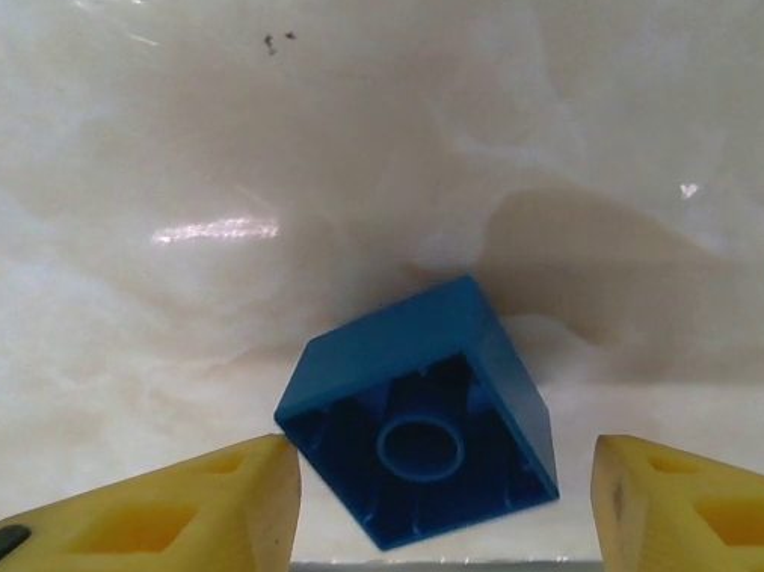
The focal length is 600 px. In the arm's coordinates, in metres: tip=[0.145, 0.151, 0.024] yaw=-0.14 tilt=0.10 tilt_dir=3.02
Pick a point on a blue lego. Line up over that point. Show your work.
Blue lego: at (420, 435)
Spot straight below the gripper: (446, 464)
Gap right in the picture ~ -0.004 m
Gap up in the picture ~ 0.006 m
Picture right, in the arm's axes = (cos(yaw), sin(yaw)) = (cos(-0.14), sin(-0.14)) = (0.990, -0.140)
Picture up, in the arm's axes = (-sin(yaw), cos(yaw)) = (0.140, 0.990)
Move = gap right * picture right + gap up * picture up = -0.004 * (0.990, -0.140) + 0.006 * (0.140, 0.990) = (-0.003, 0.006) m
New position = tip + move = (0.145, 0.151) + (-0.003, 0.006) = (0.142, 0.157) m
Length of the move = sqrt((-0.003)**2 + 0.006**2) = 0.007 m
Lined up before the move (within 0.02 m)? 0.007 < 0.02, so yes
